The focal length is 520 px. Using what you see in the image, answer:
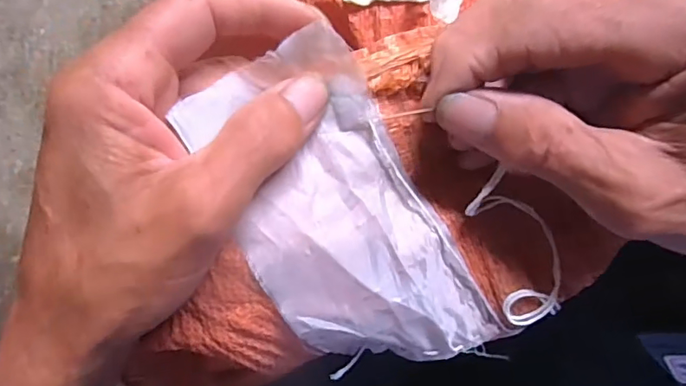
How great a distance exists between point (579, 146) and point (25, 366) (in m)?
0.19

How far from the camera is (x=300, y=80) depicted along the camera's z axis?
0.603ft

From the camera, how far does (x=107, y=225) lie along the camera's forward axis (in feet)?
0.51

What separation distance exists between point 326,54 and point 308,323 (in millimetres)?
100

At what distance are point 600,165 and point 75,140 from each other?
6.24 inches

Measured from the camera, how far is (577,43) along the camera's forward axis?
0.15 m

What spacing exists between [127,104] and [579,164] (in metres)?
0.14

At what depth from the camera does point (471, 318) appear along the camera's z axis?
21.2 centimetres

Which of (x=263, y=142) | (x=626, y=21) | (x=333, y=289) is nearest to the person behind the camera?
(x=626, y=21)

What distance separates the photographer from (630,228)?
0.514ft

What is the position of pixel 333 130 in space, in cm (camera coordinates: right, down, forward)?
(-0.4, -2.4, 19.4)

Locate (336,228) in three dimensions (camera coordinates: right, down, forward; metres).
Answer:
(-0.002, 0.013, 0.190)

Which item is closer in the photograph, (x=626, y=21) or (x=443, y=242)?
(x=626, y=21)

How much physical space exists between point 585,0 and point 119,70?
13.9 centimetres

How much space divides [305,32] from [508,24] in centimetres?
6.6

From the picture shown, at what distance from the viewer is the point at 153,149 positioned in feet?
0.54

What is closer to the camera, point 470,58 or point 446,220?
point 470,58

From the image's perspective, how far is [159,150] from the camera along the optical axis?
167mm

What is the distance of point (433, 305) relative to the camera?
20.2cm

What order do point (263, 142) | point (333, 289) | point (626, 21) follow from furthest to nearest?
point (333, 289) > point (263, 142) > point (626, 21)

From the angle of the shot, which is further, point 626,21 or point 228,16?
point 228,16

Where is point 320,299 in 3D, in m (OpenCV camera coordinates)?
(-0.009, 0.040, 0.195)

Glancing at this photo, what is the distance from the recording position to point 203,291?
189mm
